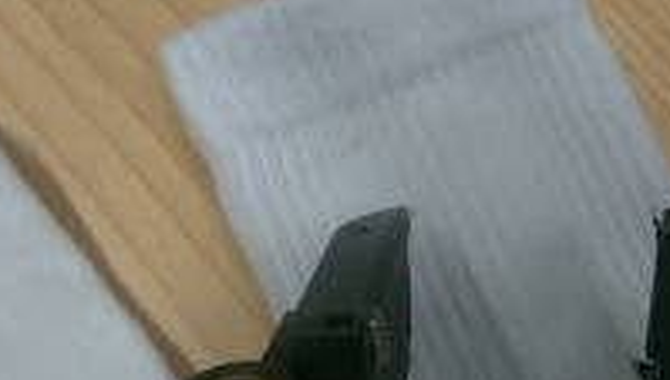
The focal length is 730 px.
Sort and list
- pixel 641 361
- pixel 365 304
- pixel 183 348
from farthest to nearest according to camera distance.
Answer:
pixel 183 348 > pixel 641 361 > pixel 365 304

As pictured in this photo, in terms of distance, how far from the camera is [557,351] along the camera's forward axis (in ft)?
0.310

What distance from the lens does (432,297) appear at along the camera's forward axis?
0.098m

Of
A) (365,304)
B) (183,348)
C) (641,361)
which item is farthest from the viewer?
(183,348)

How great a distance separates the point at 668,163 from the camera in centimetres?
12.1

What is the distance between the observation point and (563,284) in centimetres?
9.8

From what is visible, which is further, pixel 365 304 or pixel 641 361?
pixel 641 361

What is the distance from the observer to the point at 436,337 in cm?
9.6

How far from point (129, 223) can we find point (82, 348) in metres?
0.021

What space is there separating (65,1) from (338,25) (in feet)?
0.152

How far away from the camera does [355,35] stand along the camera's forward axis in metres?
0.129

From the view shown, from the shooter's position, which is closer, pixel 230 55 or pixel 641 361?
pixel 641 361

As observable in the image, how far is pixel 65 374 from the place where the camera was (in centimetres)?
11.3

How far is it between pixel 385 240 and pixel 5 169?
2.66 inches

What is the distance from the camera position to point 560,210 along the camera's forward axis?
112 mm

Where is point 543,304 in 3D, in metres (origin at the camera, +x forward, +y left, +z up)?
(0.097, -0.029, -0.016)

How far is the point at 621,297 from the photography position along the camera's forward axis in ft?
0.320

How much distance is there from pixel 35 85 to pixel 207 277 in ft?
0.143

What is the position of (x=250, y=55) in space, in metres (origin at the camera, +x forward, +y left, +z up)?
(0.129, 0.013, 0.022)

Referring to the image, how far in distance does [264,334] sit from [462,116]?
4.8cm

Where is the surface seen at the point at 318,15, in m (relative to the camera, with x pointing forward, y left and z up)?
(0.130, 0.002, 0.030)

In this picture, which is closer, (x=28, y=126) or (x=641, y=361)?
(x=641, y=361)

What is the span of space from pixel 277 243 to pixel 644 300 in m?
0.057
